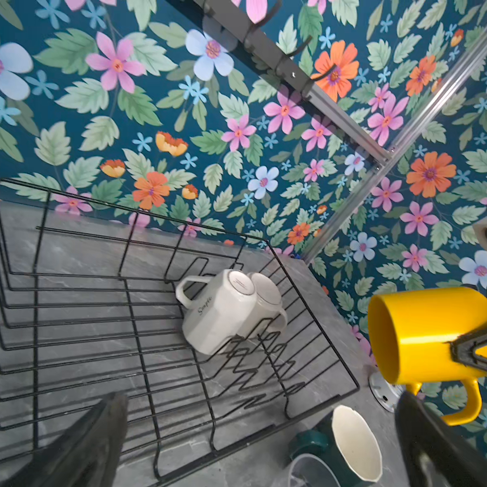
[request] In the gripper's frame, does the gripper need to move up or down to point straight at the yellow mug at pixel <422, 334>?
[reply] down
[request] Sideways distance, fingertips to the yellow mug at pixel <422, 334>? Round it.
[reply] right 14cm
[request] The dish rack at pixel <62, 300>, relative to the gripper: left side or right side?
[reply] left
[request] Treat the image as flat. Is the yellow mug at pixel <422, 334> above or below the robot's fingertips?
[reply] above
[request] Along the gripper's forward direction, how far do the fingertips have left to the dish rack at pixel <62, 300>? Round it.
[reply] 25cm
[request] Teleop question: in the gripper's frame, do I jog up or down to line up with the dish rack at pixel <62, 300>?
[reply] down
